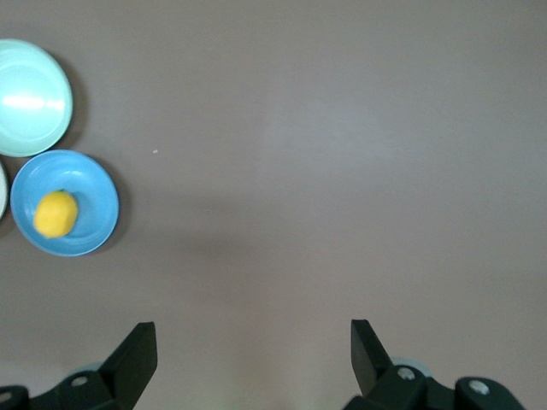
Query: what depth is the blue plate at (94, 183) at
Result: About 609 mm.
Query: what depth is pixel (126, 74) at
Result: 591 mm or so.
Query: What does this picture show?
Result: A yellow lemon-like object sits on a blue plate beside a pale green-blue plate on a plain grey-brown surface, with black gripper fingers at the bottom.
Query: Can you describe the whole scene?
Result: Round dishes are grouped at the left side of a plain grey-brown surface, and one of them, a blue plate, holds a yellow lemon-like object. The rest of the surface is mostly empty. Two black gripper fingers reach in from the bottom edge.
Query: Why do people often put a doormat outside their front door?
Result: People use a doormat to wipe dirt and water off their shoes before going inside.
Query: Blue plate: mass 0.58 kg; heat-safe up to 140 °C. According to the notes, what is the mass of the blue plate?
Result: The blue plate has a mass of 0.58 kg.
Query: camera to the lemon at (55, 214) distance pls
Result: Its depth is about 569 mm.
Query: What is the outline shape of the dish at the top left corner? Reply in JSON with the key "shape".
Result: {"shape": "round"}
